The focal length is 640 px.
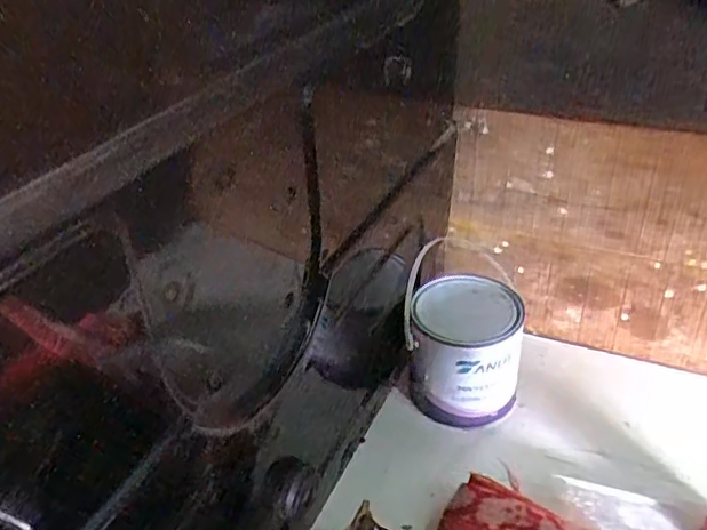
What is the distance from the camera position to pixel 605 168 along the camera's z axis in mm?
807

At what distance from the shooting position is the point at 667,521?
70.6 cm

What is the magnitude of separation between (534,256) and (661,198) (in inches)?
7.35

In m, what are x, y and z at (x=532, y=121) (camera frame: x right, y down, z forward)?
(0.228, -0.183, 0.811)

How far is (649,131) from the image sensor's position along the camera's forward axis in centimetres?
75.2

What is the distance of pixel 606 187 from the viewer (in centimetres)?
82.0

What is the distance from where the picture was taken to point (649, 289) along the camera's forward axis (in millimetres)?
877

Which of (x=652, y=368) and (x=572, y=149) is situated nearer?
(x=572, y=149)

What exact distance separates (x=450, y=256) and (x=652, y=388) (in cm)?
34.1

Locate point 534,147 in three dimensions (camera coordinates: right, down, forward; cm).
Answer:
(23.9, -15.4, 83.8)

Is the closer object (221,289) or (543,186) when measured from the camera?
(221,289)

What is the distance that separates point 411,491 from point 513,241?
378 mm

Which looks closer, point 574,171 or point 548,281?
point 574,171

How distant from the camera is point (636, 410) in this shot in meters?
0.867

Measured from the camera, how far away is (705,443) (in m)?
0.802

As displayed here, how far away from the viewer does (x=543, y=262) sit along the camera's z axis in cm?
91.5

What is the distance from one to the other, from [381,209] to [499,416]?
33.1 centimetres

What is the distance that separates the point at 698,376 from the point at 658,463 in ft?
0.560

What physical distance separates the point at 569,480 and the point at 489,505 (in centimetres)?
12.2

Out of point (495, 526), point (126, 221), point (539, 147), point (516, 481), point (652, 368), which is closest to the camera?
point (126, 221)

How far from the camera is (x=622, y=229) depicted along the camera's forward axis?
84.5 cm

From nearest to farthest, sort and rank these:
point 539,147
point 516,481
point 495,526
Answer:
1. point 495,526
2. point 516,481
3. point 539,147

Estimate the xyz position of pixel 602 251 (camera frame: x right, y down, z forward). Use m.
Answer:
(0.342, -0.018, 0.876)
